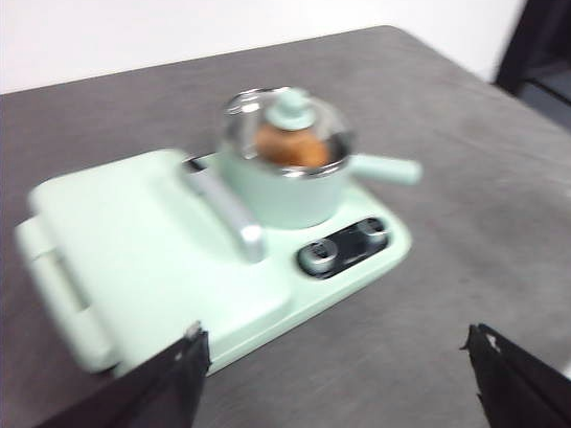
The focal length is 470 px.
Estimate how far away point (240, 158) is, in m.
0.486
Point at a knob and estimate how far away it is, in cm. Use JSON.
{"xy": [317, 257], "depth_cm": 50.4}
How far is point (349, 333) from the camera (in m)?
0.534
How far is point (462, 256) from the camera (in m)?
0.656
